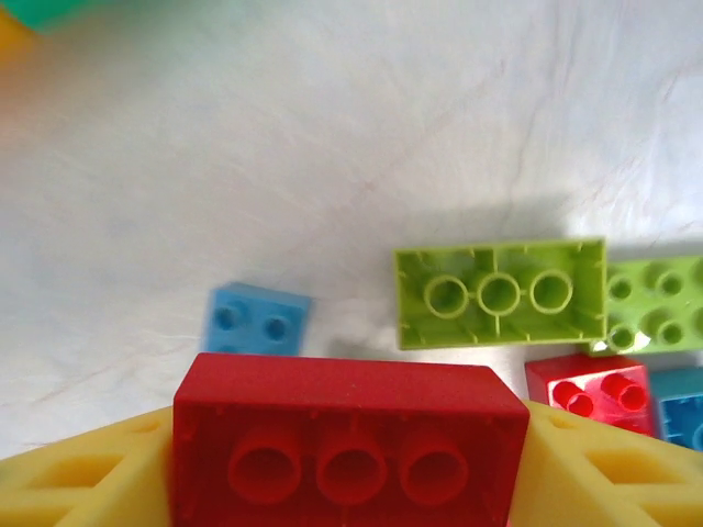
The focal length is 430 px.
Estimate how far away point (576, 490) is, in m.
0.06
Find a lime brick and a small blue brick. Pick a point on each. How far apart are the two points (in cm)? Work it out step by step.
Lime brick: pixel (499, 293), depth ≈ 13.6 cm
Small blue brick: pixel (255, 320), depth ≈ 13.9 cm
Difference across the image ≈ 7.8 cm
Depth difference = 13.9 - 13.6 = 0.3 cm
Distance = √(difference across the image² + depth difference²) = √(7.8² + 0.3²) = 7.8 cm
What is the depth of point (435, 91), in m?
0.15
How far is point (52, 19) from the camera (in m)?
0.12
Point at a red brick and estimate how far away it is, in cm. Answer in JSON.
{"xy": [350, 438], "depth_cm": 7.2}
